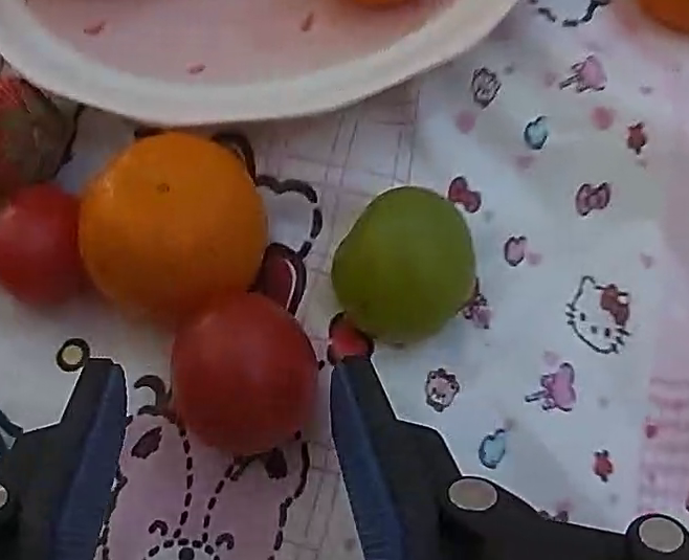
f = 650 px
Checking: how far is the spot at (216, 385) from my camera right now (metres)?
0.124 metres or so.
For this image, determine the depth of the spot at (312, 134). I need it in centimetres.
Approximately 16.2 centimetres.
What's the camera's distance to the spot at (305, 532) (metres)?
Looks like 0.132 metres.
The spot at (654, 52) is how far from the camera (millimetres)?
161 millimetres or so.
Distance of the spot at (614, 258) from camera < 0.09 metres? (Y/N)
N
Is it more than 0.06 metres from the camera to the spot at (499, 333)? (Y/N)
Y
